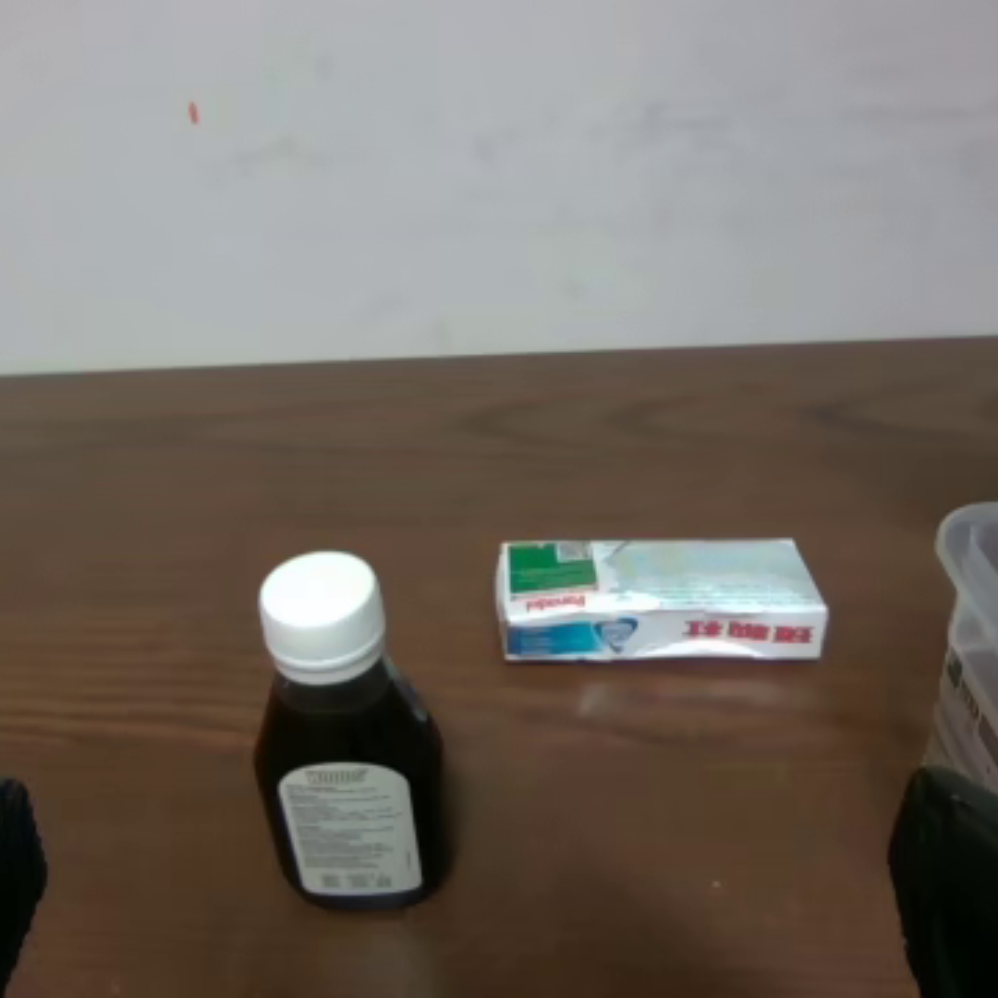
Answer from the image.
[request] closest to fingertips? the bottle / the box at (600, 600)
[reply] The bottle
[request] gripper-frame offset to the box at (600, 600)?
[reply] 0.058 m right / 0.109 m down / 0.214 m forward
